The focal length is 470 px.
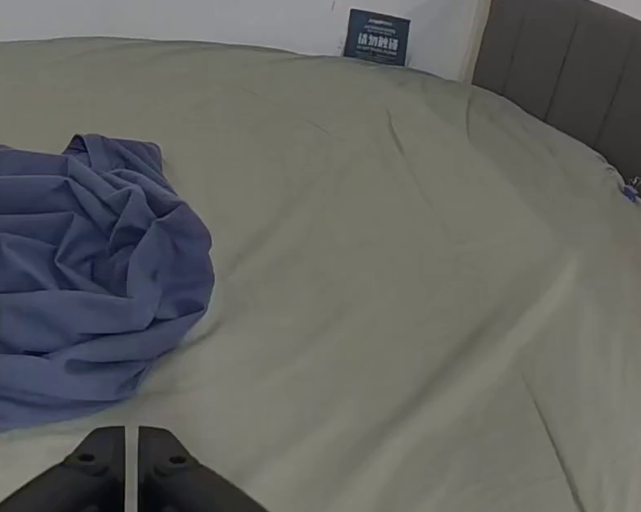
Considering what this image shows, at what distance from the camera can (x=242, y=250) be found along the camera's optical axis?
384mm

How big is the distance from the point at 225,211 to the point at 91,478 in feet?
1.176

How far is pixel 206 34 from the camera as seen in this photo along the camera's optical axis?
1.012 meters

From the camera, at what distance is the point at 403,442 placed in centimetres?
28.6

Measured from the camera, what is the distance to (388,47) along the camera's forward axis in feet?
3.861

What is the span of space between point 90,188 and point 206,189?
0.154 m

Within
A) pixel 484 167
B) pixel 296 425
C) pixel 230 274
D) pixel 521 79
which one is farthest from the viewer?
pixel 521 79

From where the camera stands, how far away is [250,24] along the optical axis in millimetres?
1032

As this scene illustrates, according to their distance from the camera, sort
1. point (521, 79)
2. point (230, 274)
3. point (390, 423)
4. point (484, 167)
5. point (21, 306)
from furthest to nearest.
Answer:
point (521, 79) → point (484, 167) → point (230, 274) → point (390, 423) → point (21, 306)

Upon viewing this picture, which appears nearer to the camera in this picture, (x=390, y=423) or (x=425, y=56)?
(x=390, y=423)

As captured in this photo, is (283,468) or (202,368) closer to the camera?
(283,468)

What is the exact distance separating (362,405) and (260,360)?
0.241ft

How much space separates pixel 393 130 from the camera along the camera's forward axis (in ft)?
2.282

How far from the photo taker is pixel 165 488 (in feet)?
0.255

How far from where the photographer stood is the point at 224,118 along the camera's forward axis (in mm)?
589

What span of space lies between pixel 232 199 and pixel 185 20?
760 millimetres

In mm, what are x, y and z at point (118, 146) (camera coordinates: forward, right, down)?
(415, -193, -109)

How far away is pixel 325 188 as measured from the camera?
1.651ft

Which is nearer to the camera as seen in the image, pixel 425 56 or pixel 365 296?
pixel 365 296

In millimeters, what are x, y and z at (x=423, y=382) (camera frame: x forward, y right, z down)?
(329, 77, 87)

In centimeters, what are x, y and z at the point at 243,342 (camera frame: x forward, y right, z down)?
(31.0, -5.0, 5.8)

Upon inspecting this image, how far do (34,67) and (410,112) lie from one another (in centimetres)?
64.8

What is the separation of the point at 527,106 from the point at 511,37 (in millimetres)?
183
